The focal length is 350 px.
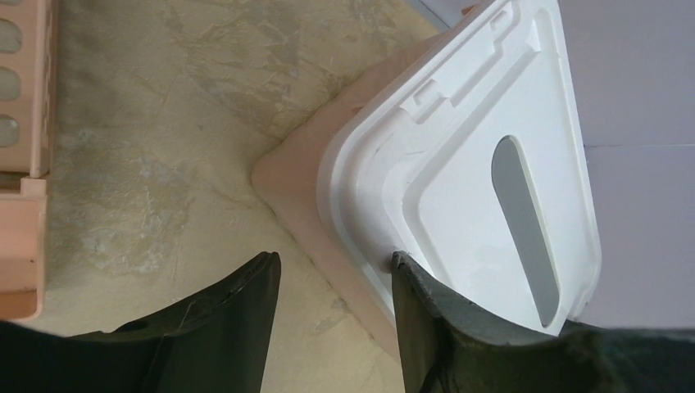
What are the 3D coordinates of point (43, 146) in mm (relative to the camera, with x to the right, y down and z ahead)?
(-118, -20, 132)

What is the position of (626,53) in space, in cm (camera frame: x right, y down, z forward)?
(33.4, -17.9, 42.5)

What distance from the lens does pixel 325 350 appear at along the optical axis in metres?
0.332

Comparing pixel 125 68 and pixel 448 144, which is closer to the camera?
pixel 448 144

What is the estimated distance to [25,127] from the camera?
18.3 centimetres

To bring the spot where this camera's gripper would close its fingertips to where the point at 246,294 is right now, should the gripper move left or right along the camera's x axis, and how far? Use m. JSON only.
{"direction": "left", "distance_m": 0.022}

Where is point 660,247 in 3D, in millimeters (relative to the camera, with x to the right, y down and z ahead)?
(537, 84, 608)

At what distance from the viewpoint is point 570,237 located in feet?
0.904

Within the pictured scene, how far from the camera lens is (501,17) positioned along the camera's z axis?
19.1 centimetres

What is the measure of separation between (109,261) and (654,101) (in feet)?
2.232

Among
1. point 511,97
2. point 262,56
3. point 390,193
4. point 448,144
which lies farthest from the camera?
point 262,56

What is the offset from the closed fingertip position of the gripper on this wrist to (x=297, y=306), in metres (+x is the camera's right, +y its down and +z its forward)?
(-0.040, 0.068, 0.159)

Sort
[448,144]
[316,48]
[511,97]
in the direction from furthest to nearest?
[316,48]
[511,97]
[448,144]

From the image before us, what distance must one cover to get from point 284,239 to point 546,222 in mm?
198

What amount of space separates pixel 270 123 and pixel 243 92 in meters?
0.029

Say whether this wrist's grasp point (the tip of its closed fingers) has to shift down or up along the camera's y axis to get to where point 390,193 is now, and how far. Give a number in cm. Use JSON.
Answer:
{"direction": "up", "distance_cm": 2.8}

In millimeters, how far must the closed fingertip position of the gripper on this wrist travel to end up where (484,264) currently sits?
98

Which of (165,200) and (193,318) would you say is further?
(165,200)

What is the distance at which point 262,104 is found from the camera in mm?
270

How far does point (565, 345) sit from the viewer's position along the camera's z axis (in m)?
0.035

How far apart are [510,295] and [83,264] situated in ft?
0.863

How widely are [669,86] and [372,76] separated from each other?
1.434 feet

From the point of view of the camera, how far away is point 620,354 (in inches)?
1.23

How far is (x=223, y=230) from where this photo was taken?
260 mm

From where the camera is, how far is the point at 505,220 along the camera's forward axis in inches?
8.24

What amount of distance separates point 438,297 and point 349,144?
76 mm

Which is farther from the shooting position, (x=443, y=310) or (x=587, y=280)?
(x=587, y=280)
